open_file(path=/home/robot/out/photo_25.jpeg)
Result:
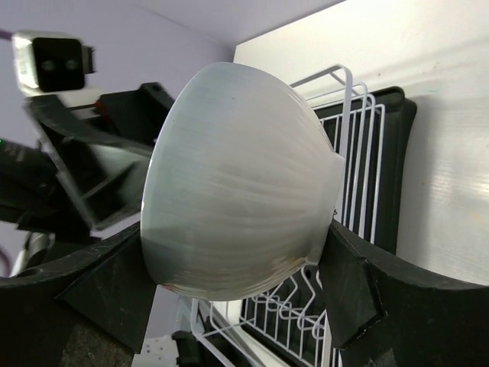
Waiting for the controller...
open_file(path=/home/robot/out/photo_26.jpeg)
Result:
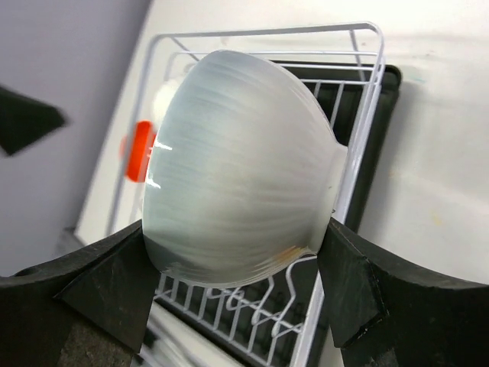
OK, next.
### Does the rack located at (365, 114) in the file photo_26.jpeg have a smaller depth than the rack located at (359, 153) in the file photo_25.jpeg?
Yes

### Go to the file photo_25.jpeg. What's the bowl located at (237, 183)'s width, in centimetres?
About 7.3cm

